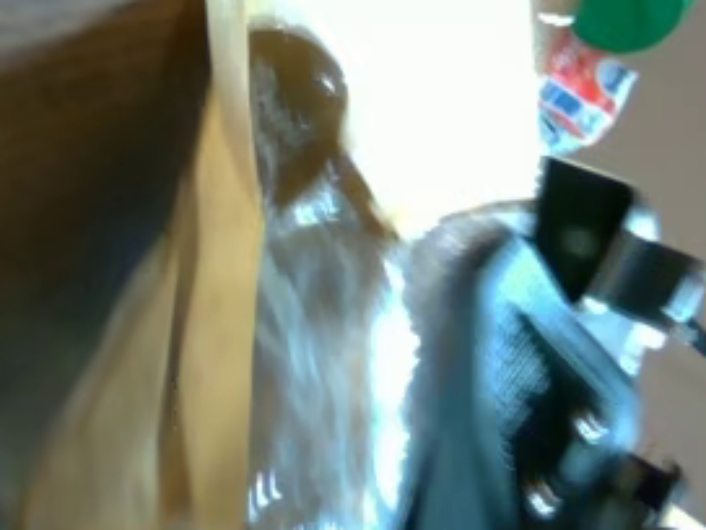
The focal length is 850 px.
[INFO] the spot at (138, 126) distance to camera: 0.101 m
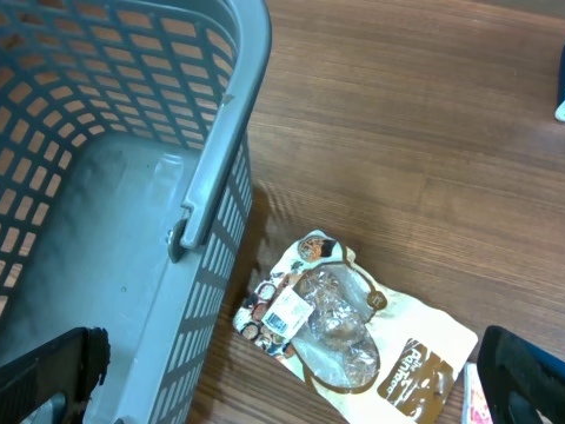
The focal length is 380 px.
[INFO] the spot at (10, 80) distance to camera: 0.367 m
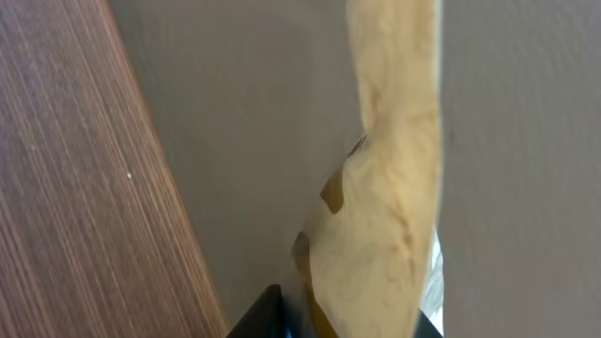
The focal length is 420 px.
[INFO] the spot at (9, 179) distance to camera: 0.184 m
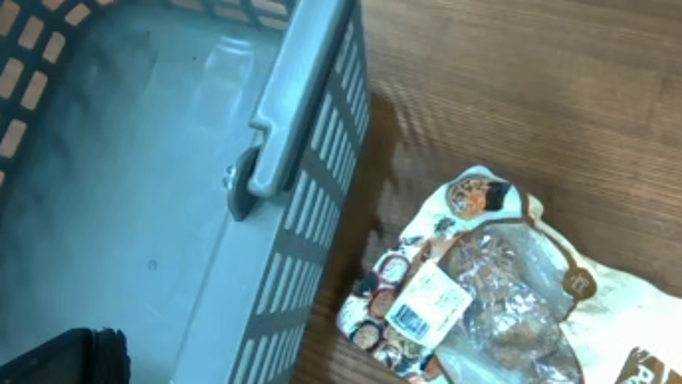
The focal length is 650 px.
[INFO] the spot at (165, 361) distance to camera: 0.462 m
